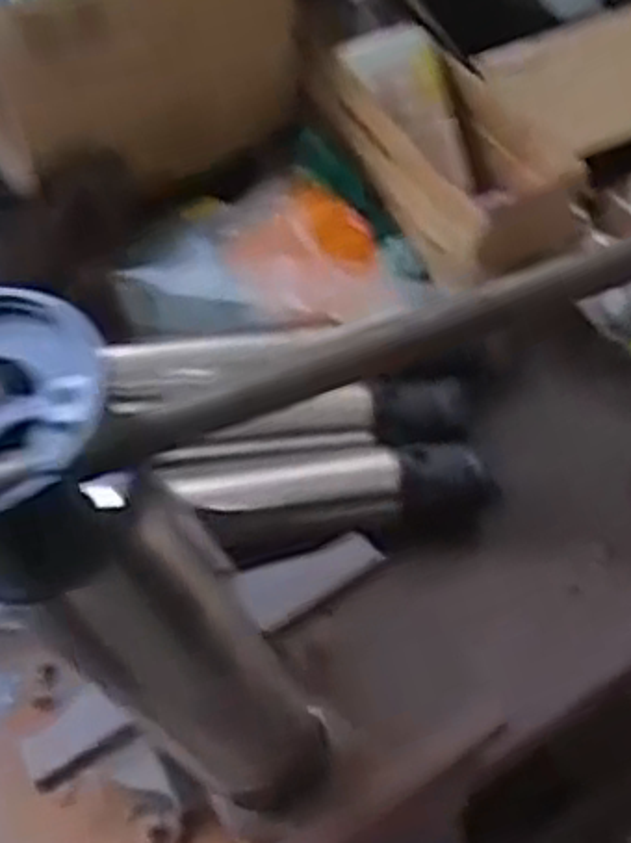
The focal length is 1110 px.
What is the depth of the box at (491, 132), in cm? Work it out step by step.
Edge pixels: (335, 51), (493, 279)
Physical size ≈ 23.7 cm
Size in pixels = √((493 − 335)² + (279 − 51)²) = 277 px
Depth = focal length × physical size ÷ size in pixels = 1110 × 23.7 ÷ 277 = 95.0 cm
